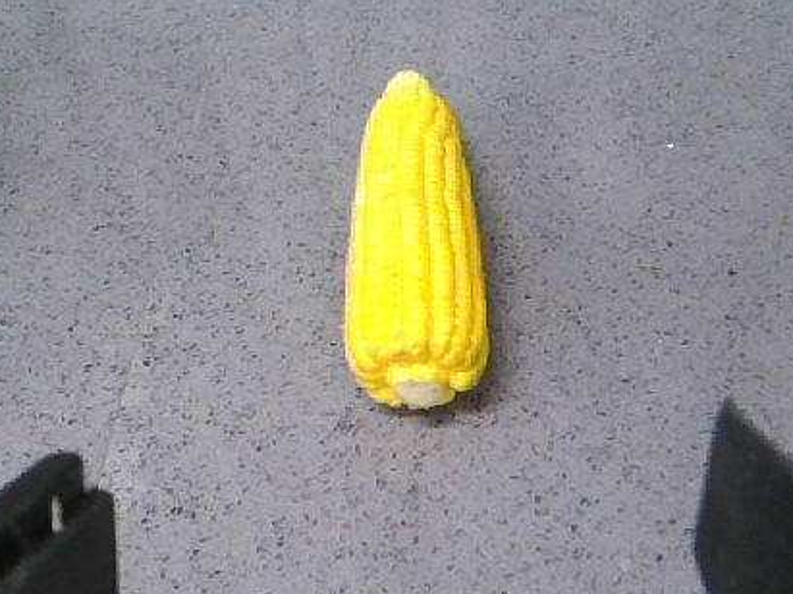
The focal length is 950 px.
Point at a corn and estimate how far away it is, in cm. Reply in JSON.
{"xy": [415, 294], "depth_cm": 32.6}
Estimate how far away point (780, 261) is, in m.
0.392
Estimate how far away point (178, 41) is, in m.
0.525
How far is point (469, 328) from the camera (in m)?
0.324
